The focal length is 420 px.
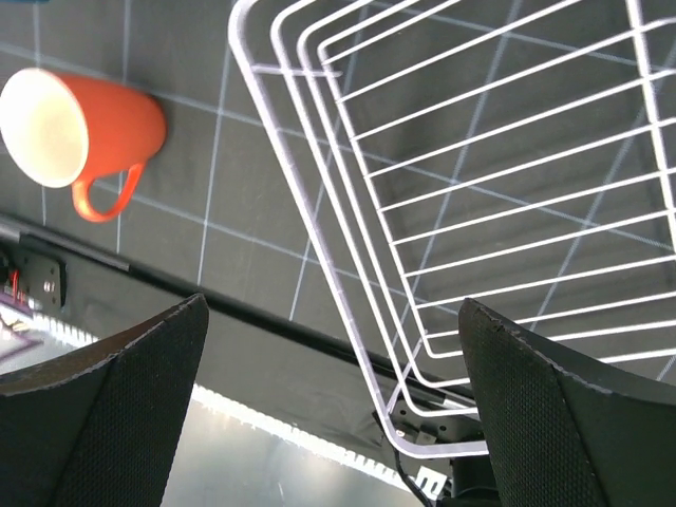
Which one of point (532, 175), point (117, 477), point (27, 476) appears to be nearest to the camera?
point (27, 476)

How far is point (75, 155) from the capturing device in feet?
1.12

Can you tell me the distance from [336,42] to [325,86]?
0.03 m

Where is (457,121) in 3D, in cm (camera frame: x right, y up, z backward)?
(9.0, 10.0, -31.5)

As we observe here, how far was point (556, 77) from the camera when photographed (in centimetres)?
28.7

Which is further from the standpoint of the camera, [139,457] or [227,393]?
[227,393]

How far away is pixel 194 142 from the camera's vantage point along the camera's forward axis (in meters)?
0.39

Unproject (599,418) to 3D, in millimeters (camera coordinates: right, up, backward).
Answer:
(44, -28, -69)

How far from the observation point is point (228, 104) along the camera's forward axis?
365 millimetres

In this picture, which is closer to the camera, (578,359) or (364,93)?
(578,359)

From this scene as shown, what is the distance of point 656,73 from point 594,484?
30.2 cm

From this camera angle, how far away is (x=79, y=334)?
1.686 ft

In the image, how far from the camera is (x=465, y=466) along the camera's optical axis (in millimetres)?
360

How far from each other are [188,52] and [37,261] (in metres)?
0.32

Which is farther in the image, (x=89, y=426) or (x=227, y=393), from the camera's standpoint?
(x=227, y=393)

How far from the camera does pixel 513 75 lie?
29.3 cm

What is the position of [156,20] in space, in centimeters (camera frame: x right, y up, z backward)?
(-16.0, 20.4, -35.9)

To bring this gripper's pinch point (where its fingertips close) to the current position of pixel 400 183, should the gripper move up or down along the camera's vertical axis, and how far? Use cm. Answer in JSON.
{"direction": "up", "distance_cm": 7.6}

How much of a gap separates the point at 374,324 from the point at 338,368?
2.53 inches

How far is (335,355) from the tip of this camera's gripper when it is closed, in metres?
0.28

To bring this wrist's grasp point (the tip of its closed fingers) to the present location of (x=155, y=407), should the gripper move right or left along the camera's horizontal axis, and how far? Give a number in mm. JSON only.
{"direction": "left", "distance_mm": 45}

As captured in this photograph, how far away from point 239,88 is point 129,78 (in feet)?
0.38

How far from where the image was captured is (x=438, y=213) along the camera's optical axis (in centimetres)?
34.1

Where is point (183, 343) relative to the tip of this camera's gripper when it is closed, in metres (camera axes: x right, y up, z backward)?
(-0.045, -0.010, 0.024)

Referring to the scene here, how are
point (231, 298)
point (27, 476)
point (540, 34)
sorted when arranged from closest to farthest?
point (27, 476), point (540, 34), point (231, 298)

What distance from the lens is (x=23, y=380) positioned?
0.07m

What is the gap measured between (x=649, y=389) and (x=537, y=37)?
11.27 inches
